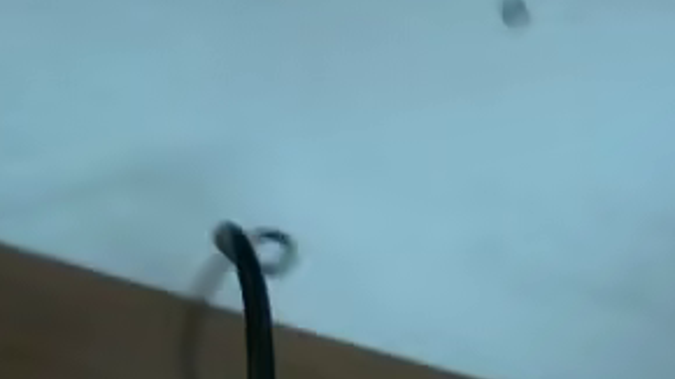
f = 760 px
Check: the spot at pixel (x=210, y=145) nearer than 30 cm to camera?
no
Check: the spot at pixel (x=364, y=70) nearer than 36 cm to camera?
no
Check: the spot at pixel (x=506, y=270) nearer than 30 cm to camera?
no
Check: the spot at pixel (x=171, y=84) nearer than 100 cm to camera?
yes
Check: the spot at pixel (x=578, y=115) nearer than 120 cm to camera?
yes
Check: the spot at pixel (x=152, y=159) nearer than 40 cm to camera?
no
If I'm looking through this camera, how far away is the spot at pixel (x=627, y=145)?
49.9 cm
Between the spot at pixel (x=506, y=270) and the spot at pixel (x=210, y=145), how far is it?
24.5 cm
